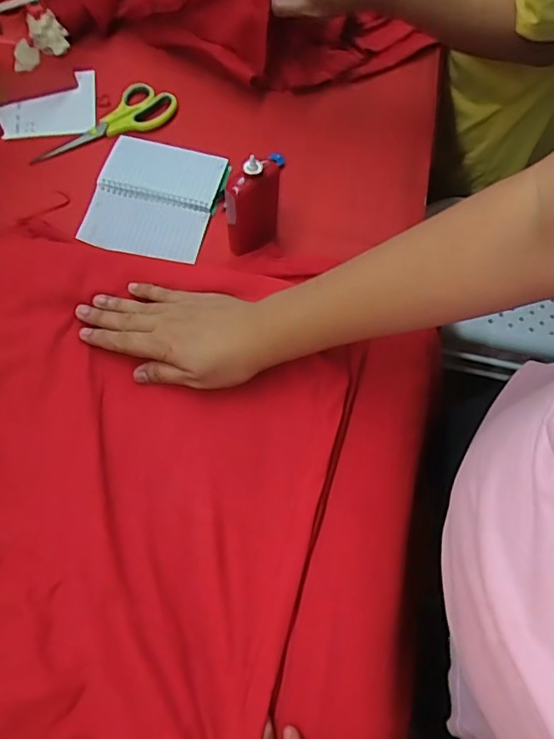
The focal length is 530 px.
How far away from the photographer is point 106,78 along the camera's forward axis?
678mm

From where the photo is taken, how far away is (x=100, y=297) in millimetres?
509

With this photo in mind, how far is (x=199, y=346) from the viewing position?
0.450 m

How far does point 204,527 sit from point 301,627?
0.115m

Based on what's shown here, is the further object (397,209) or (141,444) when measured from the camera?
(397,209)

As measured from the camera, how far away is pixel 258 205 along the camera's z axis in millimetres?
514

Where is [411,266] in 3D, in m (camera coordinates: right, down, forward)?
(0.094, -0.072, 0.369)

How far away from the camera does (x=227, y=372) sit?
455 mm

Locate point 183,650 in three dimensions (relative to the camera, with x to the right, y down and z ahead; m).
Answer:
(-0.069, 0.209, 0.393)

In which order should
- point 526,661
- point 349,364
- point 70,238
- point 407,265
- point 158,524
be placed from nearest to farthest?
point 526,661
point 407,265
point 158,524
point 349,364
point 70,238

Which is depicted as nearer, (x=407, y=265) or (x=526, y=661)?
(x=526, y=661)

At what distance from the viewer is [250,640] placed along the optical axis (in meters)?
0.402

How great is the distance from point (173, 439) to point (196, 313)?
111mm

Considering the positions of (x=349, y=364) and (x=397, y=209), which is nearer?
(x=349, y=364)

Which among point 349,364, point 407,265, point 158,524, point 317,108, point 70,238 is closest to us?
point 407,265

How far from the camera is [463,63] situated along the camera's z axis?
28.82 inches

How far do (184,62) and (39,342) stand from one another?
0.431m

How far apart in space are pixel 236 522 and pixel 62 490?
145 mm

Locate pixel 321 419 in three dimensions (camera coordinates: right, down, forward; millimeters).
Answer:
(39, 44, 465)

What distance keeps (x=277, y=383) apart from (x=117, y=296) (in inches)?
7.04

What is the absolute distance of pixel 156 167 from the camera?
61.2 centimetres

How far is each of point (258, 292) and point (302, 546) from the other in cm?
23.7

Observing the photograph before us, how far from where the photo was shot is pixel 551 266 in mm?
329
